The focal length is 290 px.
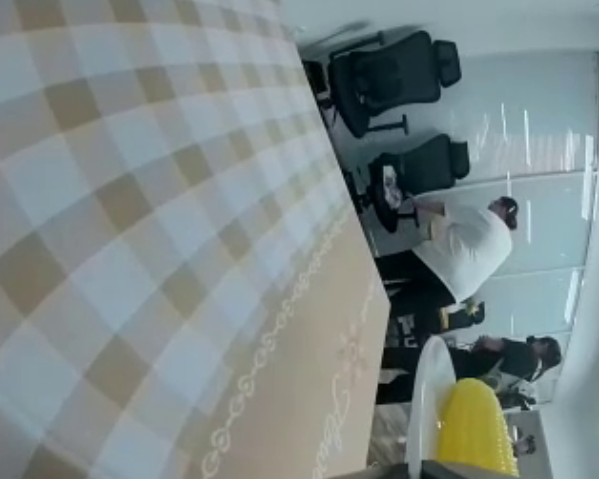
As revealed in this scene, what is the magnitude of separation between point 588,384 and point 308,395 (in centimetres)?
526.0

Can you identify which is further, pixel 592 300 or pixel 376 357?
pixel 592 300

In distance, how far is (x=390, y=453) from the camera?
2.24m

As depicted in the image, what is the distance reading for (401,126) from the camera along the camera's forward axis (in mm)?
1920

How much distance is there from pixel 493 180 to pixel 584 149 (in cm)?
92.1

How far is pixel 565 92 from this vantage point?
173.8 centimetres

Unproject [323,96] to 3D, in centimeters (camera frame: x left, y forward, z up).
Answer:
(-12.9, 227.2, 109.6)

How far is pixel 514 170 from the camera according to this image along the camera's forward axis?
218.5 cm

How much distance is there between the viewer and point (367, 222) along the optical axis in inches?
113.07

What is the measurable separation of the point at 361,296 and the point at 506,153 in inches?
98.34

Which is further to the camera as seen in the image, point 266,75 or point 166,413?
point 266,75

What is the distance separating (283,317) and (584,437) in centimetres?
547.0

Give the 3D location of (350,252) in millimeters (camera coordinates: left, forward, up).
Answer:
(-85, 502, -21)

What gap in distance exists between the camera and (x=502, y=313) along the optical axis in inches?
110.28

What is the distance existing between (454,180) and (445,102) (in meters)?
0.67

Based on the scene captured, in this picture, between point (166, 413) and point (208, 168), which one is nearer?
point (166, 413)

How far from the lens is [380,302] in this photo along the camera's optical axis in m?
0.59

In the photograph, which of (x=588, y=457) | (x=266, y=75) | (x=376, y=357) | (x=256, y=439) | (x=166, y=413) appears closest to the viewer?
(x=166, y=413)

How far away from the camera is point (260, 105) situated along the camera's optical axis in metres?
0.36

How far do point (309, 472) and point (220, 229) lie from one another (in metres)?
0.26

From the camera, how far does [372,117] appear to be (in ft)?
7.18

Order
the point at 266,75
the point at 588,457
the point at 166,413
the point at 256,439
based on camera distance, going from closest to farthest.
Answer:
the point at 166,413 < the point at 256,439 < the point at 266,75 < the point at 588,457

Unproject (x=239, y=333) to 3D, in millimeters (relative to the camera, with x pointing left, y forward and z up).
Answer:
(53, 245, -75)
